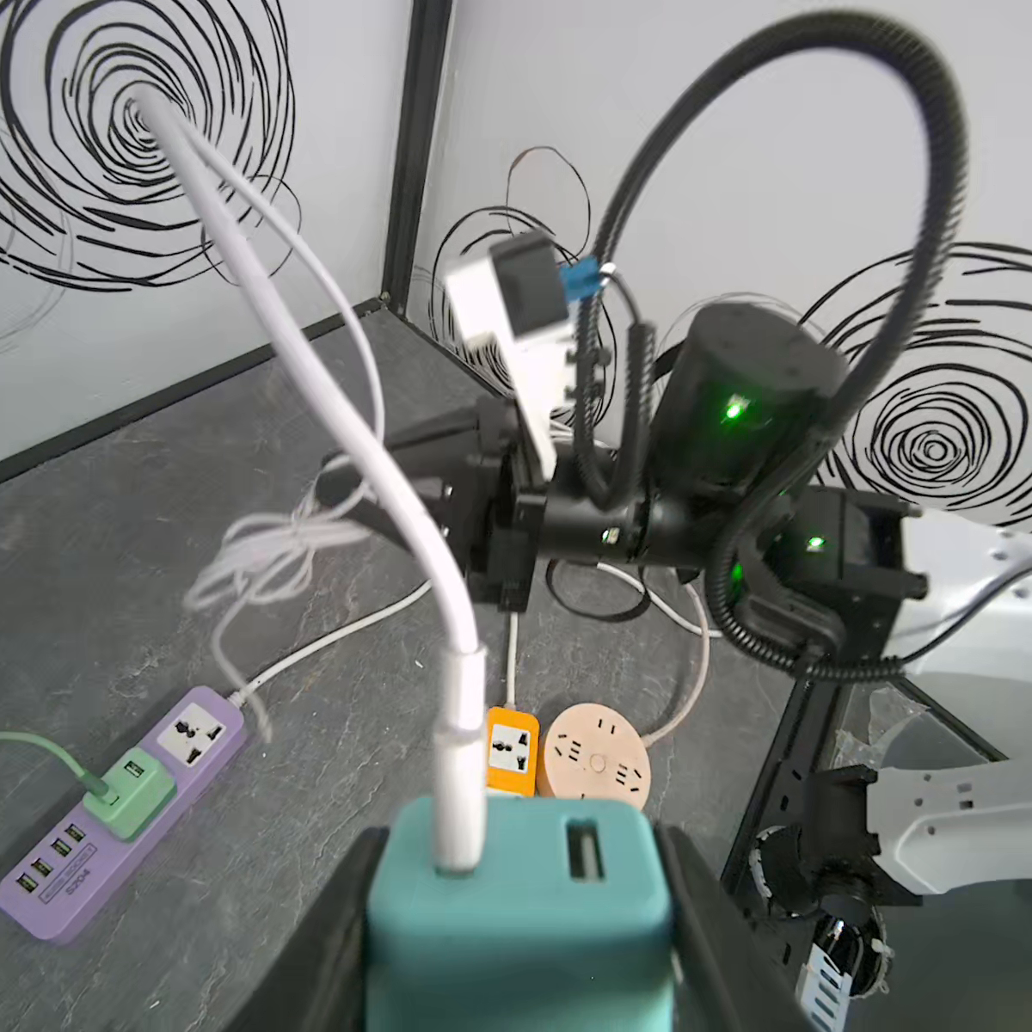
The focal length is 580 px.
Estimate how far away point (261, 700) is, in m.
0.48
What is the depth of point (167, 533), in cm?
54.2
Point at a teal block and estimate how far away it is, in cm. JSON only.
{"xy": [507, 948], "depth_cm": 7.1}
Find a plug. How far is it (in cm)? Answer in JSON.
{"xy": [141, 783], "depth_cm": 36.4}
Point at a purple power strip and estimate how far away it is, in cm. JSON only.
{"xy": [55, 908], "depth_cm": 35.5}
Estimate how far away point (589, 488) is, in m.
0.27
